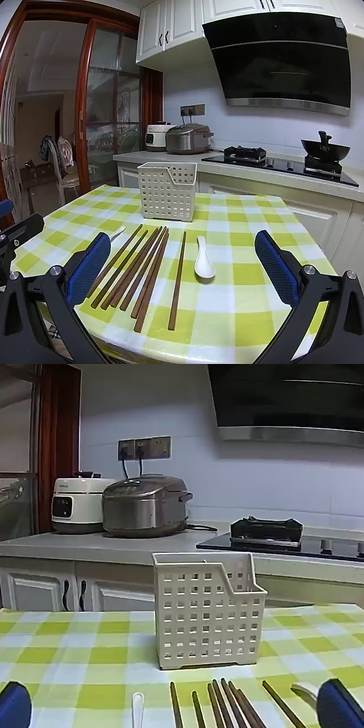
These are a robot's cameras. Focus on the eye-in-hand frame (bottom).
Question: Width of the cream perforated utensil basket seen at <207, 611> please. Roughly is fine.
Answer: 15 centimetres

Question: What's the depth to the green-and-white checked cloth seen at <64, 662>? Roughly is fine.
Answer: 48 centimetres

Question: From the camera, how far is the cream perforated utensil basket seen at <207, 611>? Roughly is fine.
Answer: 45 centimetres

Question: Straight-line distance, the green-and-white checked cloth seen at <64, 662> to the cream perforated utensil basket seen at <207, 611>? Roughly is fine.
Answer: 22 centimetres

